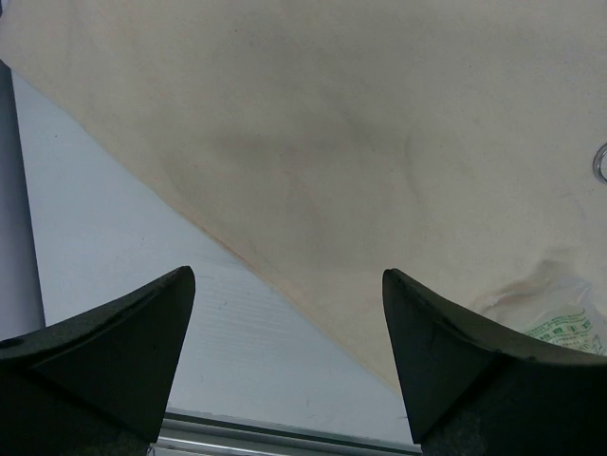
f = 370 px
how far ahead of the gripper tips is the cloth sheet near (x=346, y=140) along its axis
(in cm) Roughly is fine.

It's 10 cm.

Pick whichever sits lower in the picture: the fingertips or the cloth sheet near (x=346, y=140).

In the picture, the fingertips appear lower than the cloth sheet near (x=346, y=140).

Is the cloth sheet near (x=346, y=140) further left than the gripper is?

No.

